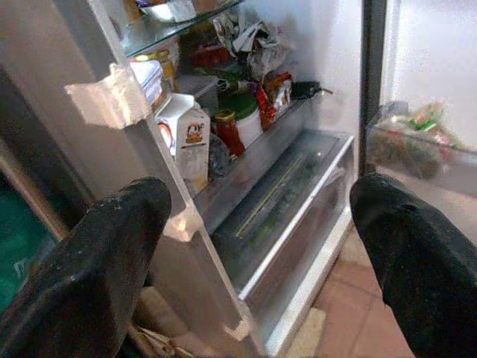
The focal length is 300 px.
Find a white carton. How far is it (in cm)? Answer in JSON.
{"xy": [187, 137], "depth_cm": 49.7}
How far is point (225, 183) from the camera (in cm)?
60.3
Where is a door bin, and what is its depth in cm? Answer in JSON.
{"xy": [417, 145], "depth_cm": 62.7}
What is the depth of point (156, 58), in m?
0.518
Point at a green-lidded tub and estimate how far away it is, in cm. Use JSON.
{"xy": [246, 123], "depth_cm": 62.9}
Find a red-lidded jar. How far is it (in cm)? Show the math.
Position in the image: (227, 130)
Edge pixels: (222, 110), (234, 154)
Size in pixels = √((234 − 222)² + (154 − 110)²) = 46 px
True size ≈ 9.3 cm
Distance from the camera = focal length × true size / size in pixels = 300 × 9.3 / 46 = 60.7 cm
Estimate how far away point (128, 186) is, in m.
0.088
